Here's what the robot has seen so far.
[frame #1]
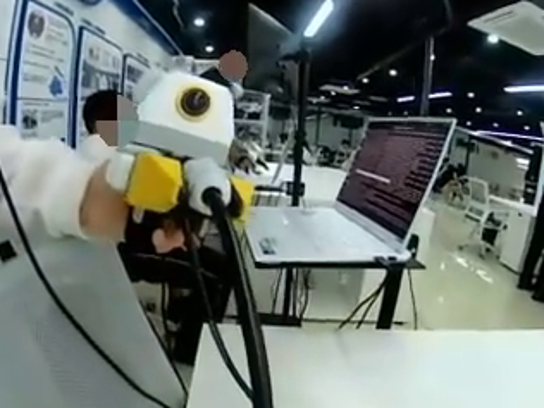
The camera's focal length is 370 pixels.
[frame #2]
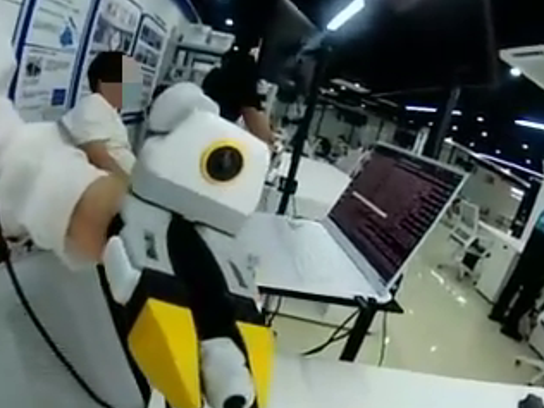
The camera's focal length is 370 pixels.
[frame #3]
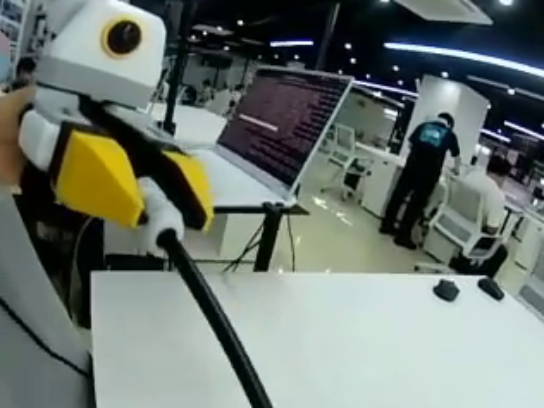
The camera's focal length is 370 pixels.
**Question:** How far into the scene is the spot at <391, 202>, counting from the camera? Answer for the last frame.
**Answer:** The spot at <391, 202> has a depth from the camera of 3.693 m.

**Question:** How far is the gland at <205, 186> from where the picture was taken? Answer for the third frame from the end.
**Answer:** From the look of it, the gland at <205, 186> is 0.146 m from the camera.

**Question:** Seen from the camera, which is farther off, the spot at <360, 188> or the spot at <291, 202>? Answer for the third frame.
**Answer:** Depth comparison of the spot at <360, 188> and the spot at <291, 202>: the farther is the spot at <360, 188>.

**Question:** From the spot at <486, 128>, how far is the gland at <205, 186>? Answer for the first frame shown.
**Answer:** Measured in 3D, the distance from the spot at <486, 128> to the gland at <205, 186> is 6.265 m.

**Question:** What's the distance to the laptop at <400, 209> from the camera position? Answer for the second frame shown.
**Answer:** From where the picture was taken, the laptop at <400, 209> is about 0.627 m away.

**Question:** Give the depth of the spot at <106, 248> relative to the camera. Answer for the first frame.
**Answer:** The estimated depth of the spot at <106, 248> from the camera is 0.365 m.

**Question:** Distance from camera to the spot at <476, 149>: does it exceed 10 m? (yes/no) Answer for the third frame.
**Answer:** no

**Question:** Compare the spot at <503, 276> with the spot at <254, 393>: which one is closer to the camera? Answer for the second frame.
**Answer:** Measured from the camera, the closer of the spot at <503, 276> and the spot at <254, 393> is the spot at <254, 393>.

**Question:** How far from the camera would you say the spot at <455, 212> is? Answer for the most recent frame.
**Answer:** The spot at <455, 212> is at a depth of 2.621 m.

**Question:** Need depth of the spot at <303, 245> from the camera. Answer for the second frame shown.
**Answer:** Seen from the camera, the spot at <303, 245> lies at a depth of 0.697 m.

